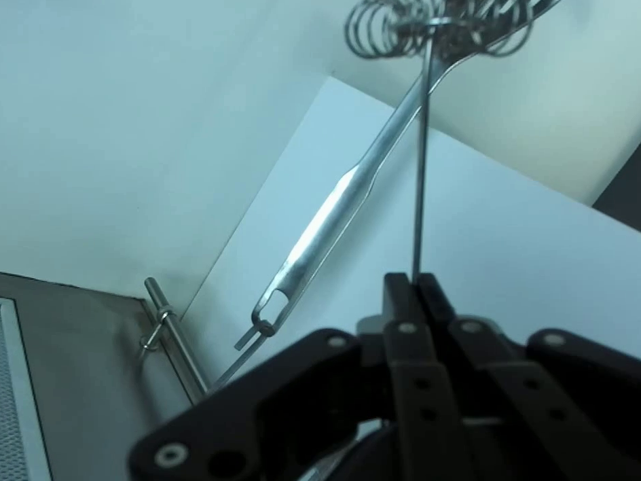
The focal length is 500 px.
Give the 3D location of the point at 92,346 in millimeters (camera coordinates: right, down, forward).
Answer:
(-163, 76, 354)

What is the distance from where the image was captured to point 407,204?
33.2 centimetres

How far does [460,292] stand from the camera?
297 millimetres

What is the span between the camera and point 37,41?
301 millimetres

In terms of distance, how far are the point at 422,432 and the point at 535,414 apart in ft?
0.073

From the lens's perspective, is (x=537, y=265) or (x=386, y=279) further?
(x=537, y=265)

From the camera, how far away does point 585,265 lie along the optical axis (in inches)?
10.05

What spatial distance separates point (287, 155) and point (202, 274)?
13.4 centimetres

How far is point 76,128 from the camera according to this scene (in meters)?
0.338

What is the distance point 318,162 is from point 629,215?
0.607 meters

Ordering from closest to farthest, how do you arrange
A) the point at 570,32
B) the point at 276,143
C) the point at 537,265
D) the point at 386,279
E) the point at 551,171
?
the point at 386,279, the point at 537,265, the point at 276,143, the point at 570,32, the point at 551,171

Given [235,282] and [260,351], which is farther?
[235,282]

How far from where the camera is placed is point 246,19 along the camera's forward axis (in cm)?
36.3

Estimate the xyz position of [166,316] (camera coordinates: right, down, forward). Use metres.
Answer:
(-0.120, 0.059, 0.385)

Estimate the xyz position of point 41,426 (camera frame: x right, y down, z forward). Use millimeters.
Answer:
(-155, 104, 274)

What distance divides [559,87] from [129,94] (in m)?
0.515

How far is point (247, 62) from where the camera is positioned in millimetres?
380

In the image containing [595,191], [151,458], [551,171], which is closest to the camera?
[151,458]

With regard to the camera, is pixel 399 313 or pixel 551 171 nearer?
pixel 399 313

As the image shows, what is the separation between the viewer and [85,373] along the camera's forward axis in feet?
1.079

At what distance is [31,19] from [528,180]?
1.005ft

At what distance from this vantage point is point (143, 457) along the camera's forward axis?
82 mm

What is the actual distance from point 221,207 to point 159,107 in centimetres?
10.3
